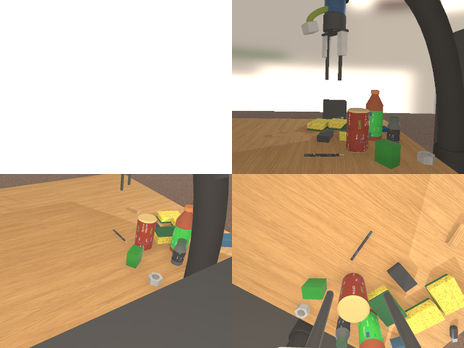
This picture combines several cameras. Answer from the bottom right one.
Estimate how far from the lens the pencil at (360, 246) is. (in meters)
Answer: 0.306
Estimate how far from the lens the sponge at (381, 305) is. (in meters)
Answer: 0.319
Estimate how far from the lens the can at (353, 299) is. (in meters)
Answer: 0.221
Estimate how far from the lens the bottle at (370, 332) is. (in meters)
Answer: 0.286
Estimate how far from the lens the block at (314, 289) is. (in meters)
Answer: 0.296
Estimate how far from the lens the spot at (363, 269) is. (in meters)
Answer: 0.332
